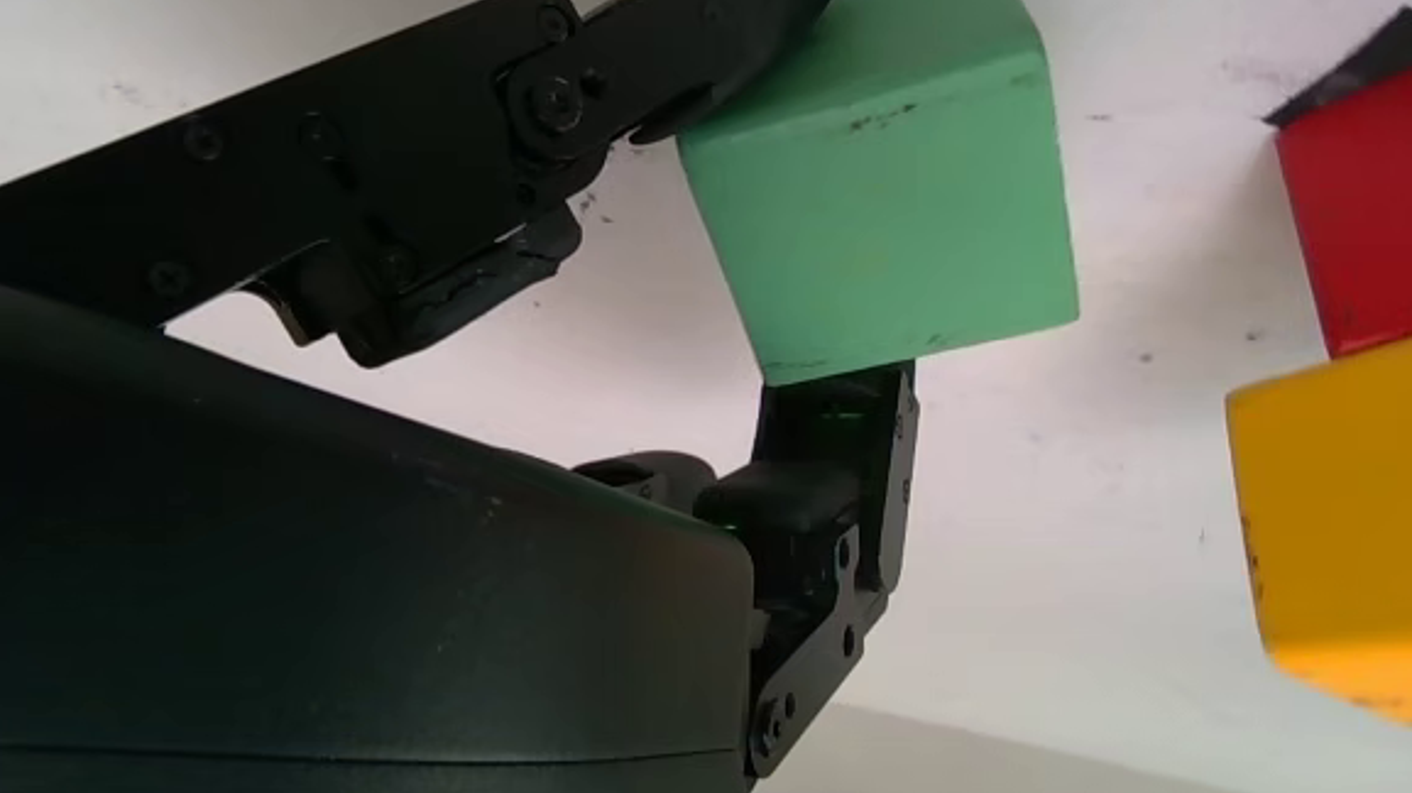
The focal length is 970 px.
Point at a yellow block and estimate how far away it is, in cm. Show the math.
Position in the image: (1330, 441)
Edge pixels: (1332, 363), (1332, 693)
Apparent span = 693 - 363 = 330 px
Real span ≈ 4.9 cm
Distance = focal length · real span / apparent span = 970 · 4.9 / 330 = 14.4 cm
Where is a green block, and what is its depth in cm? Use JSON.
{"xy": [879, 123], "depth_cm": 11.0}
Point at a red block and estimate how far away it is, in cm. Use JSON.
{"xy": [1356, 160], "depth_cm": 16.3}
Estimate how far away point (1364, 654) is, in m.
0.132
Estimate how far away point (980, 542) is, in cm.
38.3
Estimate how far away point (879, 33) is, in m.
0.120
